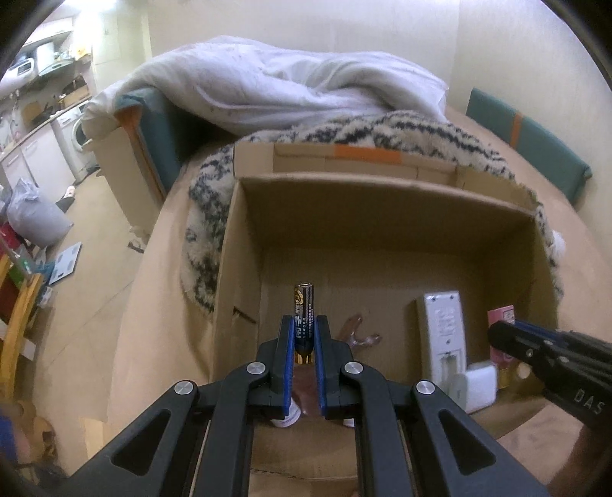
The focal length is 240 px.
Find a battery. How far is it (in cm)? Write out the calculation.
Position in the image: (303, 314)
Endpoints: (304, 282), (304, 364)
Apparent span = 364 − 282 = 82 px
Physical span ≈ 4.2 cm
Distance from the camera = focal length × physical span / apparent span = 240 × 4.2 / 82 = 12.3 cm
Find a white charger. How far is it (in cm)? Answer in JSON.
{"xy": [474, 386], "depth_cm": 14.5}
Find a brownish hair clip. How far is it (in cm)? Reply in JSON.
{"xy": [351, 326], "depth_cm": 21.4}
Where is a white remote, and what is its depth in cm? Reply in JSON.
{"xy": [444, 329], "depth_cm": 19.2}
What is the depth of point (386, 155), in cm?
30.5
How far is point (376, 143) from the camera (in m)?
0.341
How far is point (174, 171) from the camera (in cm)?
42.4
